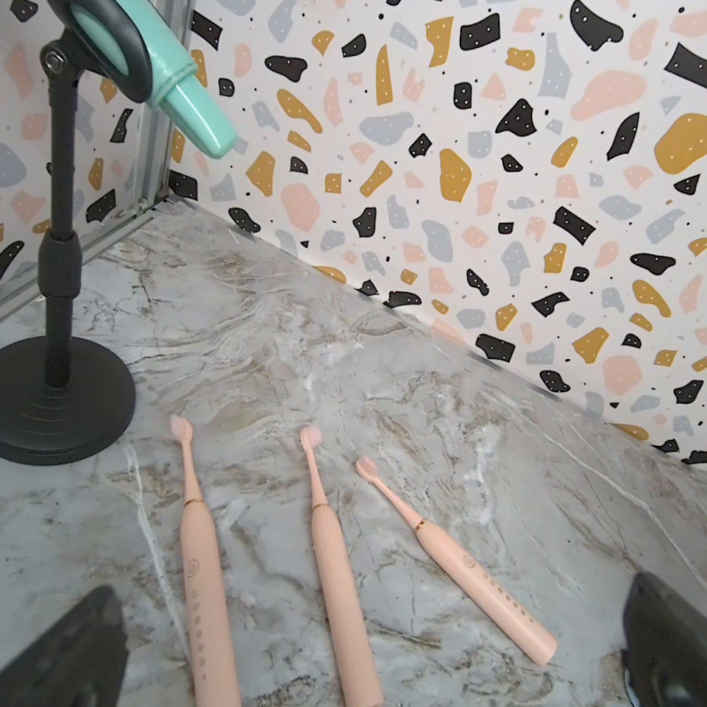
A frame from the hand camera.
Input: How far is the pink toothbrush at (495, 601) laterally from where the fingertips are? In centimeters, please.
Output: Right: 10.5 cm.
Input: Is the pink toothbrush at (495, 601) still farther away than 30 cm along the line the tool tip is pointing?
Output: No.
